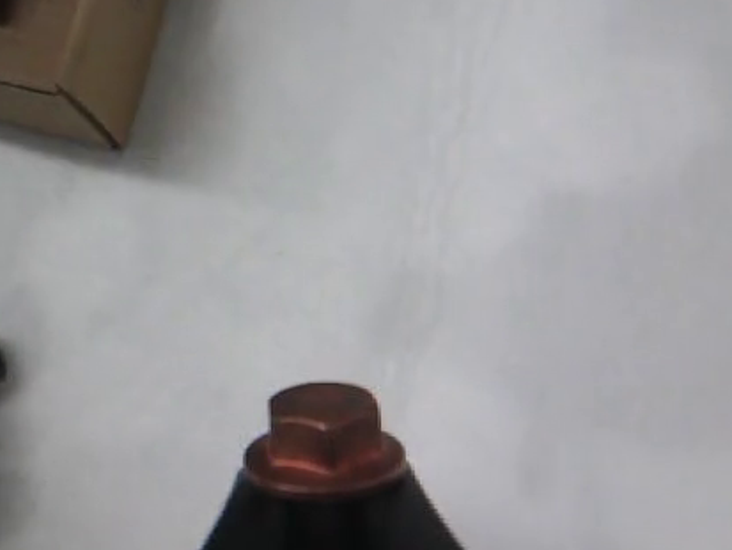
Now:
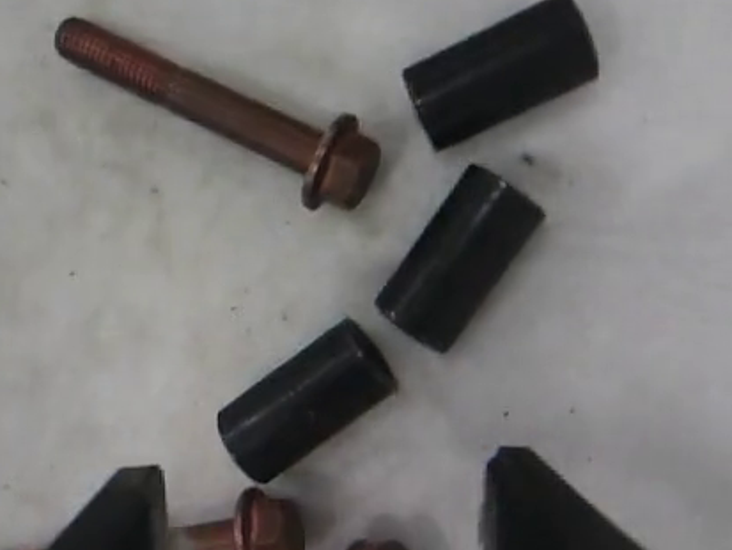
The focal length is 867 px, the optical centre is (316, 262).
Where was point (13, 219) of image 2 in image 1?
out of view
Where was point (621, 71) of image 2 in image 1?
[31, 364]
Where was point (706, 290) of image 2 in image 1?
[99, 522]
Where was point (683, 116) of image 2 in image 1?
[76, 394]
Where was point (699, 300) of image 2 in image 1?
[95, 531]
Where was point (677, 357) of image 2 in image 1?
out of view
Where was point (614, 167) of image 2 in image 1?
[30, 435]
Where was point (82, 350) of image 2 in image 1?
out of view
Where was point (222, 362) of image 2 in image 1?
out of view
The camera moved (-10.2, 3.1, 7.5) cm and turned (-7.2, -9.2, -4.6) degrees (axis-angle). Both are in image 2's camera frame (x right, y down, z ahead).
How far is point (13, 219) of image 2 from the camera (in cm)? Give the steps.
In image 1: out of view, so can't triangulate
Depth ≈ 20.1 cm
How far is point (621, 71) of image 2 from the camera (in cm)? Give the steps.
In image 1: (31, 364)
Lens distortion: small
Corrected for the turn = (31, 364) rotated by (7.2, 9.2, 4.6) degrees = (177, 236)
Disparity in x = 177 − 621 = -444 px
Pixels from centre = 177 − 316 = -139 px
Depth = (focal length × move right − pixels from centre × move ahead) / disparity = (867 × (-10.2) − (-139) × 7.5) / (-444) = (-8843.4 − (-1042.5)) / (-444) = -7800.9 / (-444) = 17.6 cm
